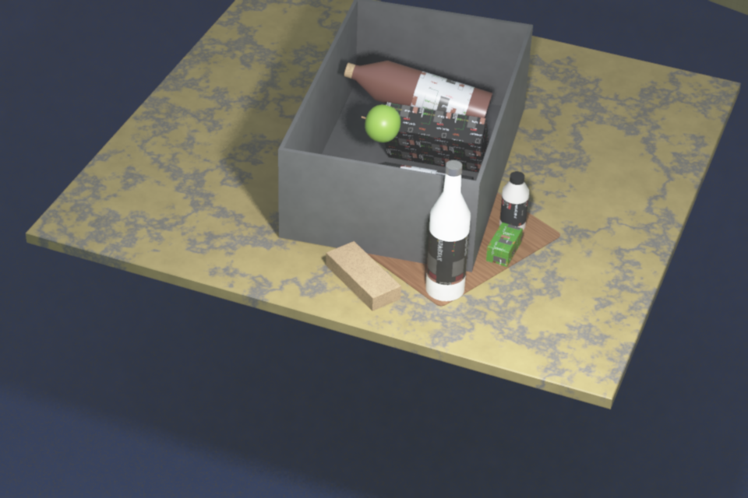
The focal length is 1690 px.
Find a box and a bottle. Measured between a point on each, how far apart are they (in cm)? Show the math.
Box: pixel (504, 244), depth ≈ 337.5 cm
Bottle: pixel (418, 89), depth ≈ 353.6 cm
Offset across the image ≈ 36.6 cm
Depth offset = 353.6 - 337.5 = 16.1 cm
Straight-line distance = √(offset across the image² + depth offset²) = √(36.6² + 16.1²) = 40.0 cm
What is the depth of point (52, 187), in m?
4.919
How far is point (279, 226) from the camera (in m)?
3.415
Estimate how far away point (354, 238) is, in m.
3.386
